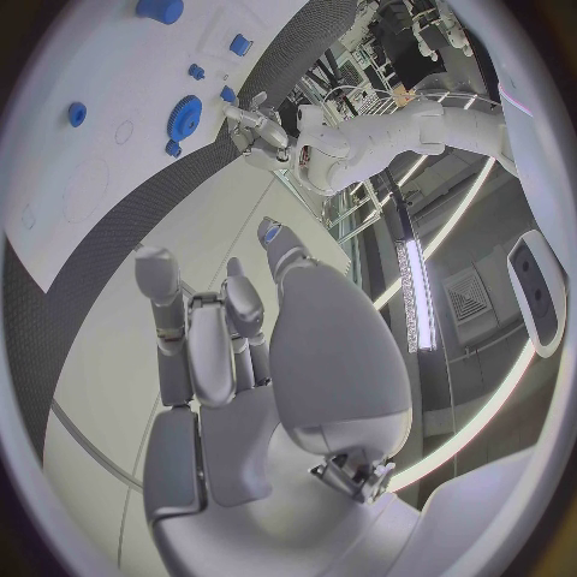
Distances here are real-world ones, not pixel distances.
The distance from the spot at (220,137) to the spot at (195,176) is 4 inches.
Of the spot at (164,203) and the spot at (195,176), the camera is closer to the spot at (164,203).
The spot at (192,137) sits 8 inches from the camera.
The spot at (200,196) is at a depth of 38 inches.
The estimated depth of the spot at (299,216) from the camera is 51 inches.
